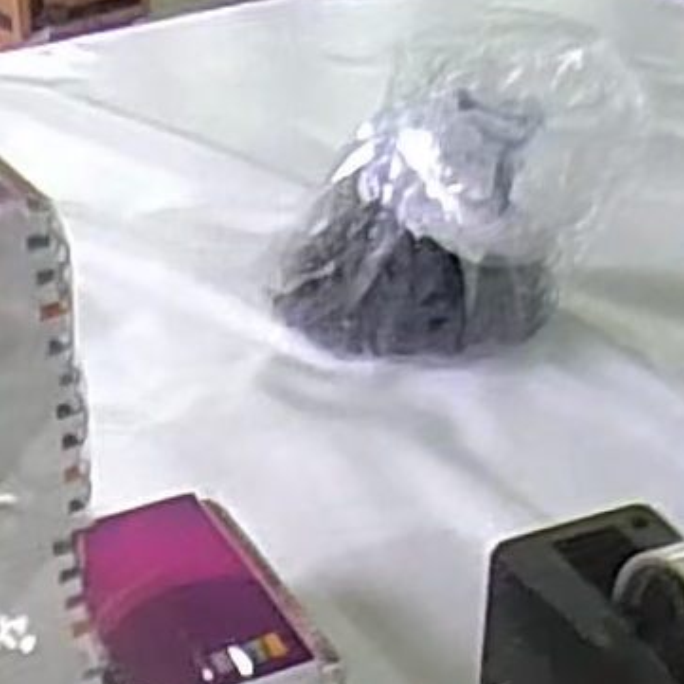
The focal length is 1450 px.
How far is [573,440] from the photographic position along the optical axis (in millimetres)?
799

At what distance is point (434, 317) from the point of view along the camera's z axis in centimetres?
84.4

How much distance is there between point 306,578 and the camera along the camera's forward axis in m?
0.694

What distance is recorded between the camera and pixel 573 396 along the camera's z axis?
32.42 inches

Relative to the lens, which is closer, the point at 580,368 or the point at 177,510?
the point at 177,510

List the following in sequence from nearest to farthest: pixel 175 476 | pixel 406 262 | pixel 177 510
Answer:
pixel 177 510
pixel 175 476
pixel 406 262

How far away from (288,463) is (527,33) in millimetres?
299

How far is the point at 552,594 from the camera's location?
0.542 metres

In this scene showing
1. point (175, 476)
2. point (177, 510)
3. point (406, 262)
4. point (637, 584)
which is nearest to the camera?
point (637, 584)

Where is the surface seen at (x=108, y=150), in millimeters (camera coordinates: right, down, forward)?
(-180, -147, 1135)

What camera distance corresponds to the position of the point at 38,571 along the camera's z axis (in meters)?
0.450

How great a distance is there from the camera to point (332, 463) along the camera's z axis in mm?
760

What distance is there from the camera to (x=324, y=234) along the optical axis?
0.827 meters

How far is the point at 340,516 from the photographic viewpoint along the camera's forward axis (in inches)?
28.54

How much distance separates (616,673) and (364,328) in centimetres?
37.5

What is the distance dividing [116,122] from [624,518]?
70.7 centimetres

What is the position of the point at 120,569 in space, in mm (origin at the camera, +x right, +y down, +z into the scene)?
(-93, 95, 597)

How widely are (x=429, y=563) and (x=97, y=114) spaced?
0.621m

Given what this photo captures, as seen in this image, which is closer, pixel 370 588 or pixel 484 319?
pixel 370 588

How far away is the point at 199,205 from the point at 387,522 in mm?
421

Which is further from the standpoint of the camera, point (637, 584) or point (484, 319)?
point (484, 319)

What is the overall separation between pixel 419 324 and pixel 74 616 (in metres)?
0.417

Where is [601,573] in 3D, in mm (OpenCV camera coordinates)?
(101, 90, 560)
